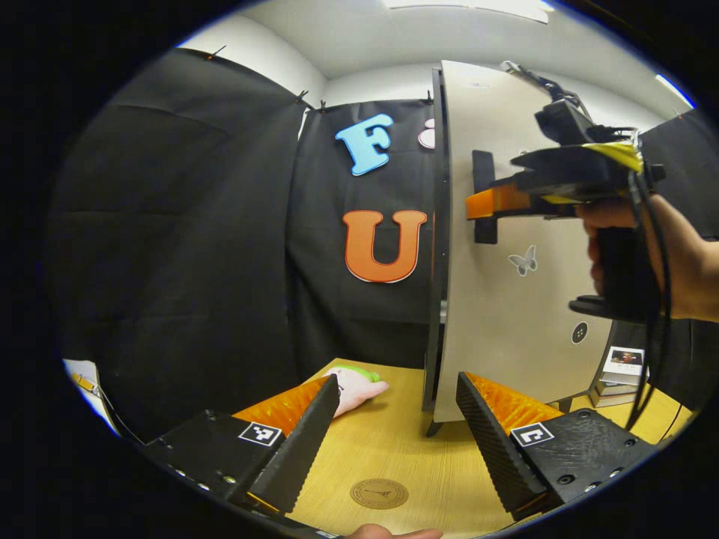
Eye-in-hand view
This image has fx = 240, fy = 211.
**Question:** I'm trying to figure out if pixel (254, 235) or pixel (216, 293) is closer to the camera. Which?
**Answer:** pixel (216, 293)

**Question:** Depth estimate for pixel (562, 285), please. A rough figure will do. Write numbers in words.
**Answer:** two hundred seventy-six millimetres

**Question:** Taking pixel (490, 435) as the closer one, how much farther is pixel (385, 171)? A rough figure will do. Write numbers in words.
**Answer:** seven hundred sixty-seven millimetres

**Question:** Pixel (298, 201) or pixel (442, 284), farther from camera?
**Answer:** pixel (298, 201)

**Question:** Find the real distance, not the image one, between pixel (216, 293) and pixel (298, 201). A rough figure will do. Write numbers in words.
**Answer:** four hundred ninety-nine millimetres

**Question:** Next, the distance between pixel (490, 435) and pixel (254, 235). A rough figure will do. Write numbers in words.
**Answer:** eight hundred twenty-five millimetres

**Question:** how far is it pixel (385, 171) to pixel (562, 285)
A rough figure will do. Write numbers in words.
**Answer:** seven hundred fifty-four millimetres

